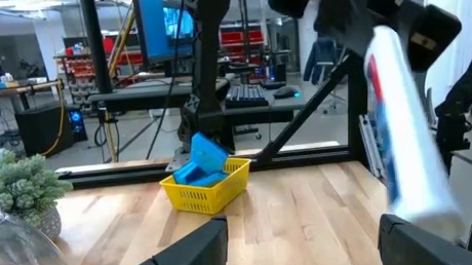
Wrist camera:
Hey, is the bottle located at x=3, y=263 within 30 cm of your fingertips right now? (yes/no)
yes

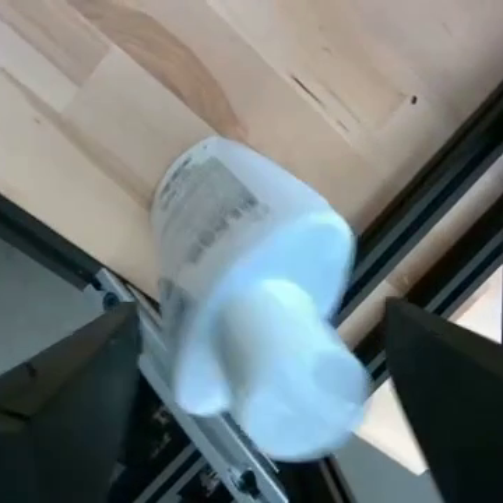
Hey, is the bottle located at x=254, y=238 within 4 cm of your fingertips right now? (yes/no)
yes

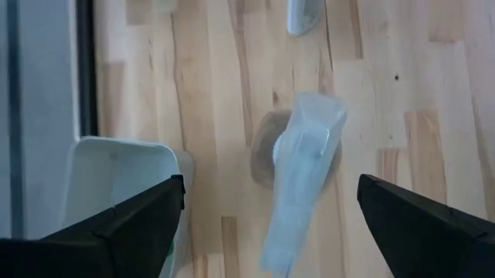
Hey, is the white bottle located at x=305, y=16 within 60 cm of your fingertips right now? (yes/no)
yes

